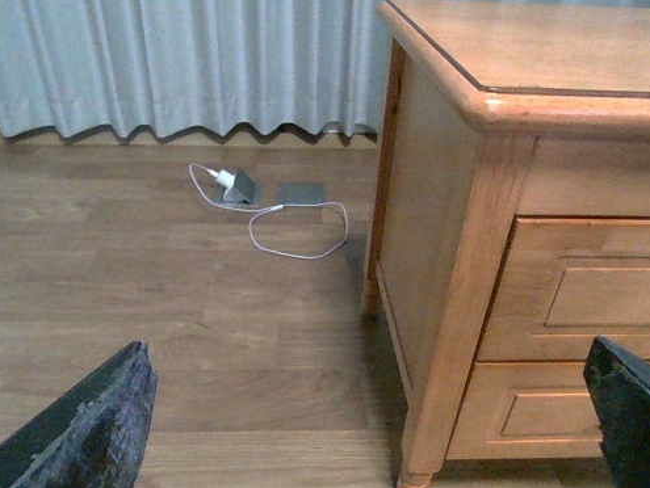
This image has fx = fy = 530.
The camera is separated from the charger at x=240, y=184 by 1.34 m.
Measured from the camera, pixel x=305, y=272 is 1.07 m away.
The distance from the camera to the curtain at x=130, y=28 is 1.41 m.
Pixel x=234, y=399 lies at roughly 0.78 m from the camera.
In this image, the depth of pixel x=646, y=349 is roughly 0.48 m.
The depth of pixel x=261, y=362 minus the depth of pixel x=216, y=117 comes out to -0.72 m.
